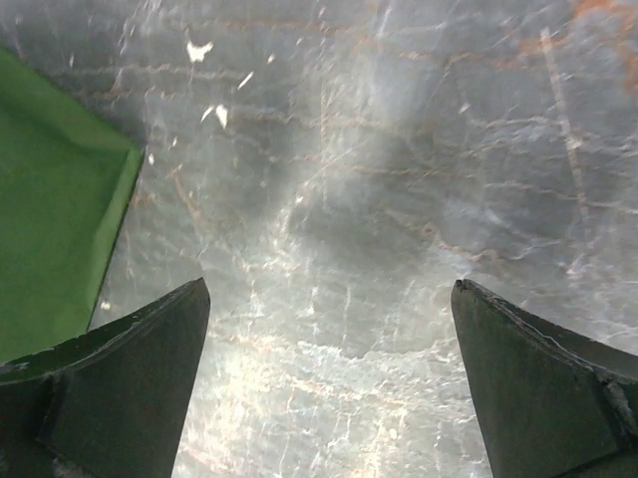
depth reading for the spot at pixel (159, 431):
109 mm
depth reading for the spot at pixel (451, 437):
187 mm
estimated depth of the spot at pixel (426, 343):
176 mm
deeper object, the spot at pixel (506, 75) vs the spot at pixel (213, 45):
The spot at pixel (213, 45)
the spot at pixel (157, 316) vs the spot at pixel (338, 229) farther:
The spot at pixel (338, 229)
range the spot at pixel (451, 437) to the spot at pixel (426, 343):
48 mm
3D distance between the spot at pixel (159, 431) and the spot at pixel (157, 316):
29 mm
